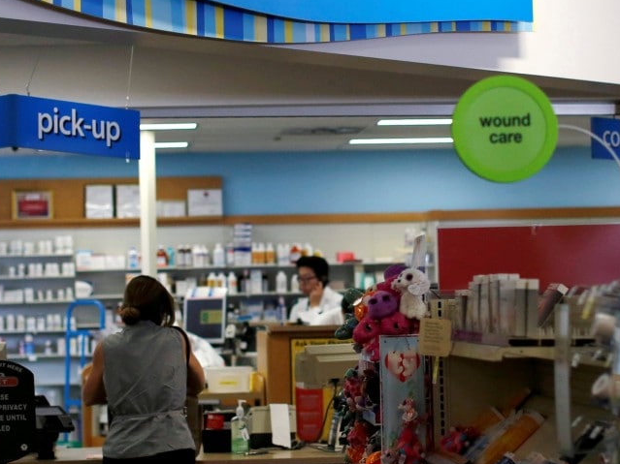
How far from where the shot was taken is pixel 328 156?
49.5 ft

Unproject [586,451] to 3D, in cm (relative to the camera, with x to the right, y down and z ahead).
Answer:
(76, 61, 354)

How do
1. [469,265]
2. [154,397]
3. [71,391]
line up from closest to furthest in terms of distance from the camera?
[469,265]
[154,397]
[71,391]

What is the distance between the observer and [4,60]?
9131mm

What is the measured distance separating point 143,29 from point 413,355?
2.23 m

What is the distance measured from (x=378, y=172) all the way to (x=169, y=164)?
7.92ft

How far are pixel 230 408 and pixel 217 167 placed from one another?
7.66 m

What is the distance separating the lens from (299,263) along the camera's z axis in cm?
963

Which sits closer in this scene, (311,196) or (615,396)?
(615,396)

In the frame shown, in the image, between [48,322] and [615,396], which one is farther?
[48,322]

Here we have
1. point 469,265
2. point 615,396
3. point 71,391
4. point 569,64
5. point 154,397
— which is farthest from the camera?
point 71,391

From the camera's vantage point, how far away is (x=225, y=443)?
22.4 feet

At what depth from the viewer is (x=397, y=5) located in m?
6.99

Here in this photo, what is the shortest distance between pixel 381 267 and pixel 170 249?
2.37 meters

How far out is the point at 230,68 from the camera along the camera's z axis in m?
8.68

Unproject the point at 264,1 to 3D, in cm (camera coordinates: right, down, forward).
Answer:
(-23, -115, 646)

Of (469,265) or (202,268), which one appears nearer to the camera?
(469,265)

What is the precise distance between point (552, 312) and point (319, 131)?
31.3 ft

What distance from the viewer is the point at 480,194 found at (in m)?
14.9

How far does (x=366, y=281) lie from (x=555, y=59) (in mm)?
6934

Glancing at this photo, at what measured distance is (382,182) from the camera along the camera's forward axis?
15.0 m

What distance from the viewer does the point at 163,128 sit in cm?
1095

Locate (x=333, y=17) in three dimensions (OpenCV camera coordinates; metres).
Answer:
(0.12, -1.11, 6.69)
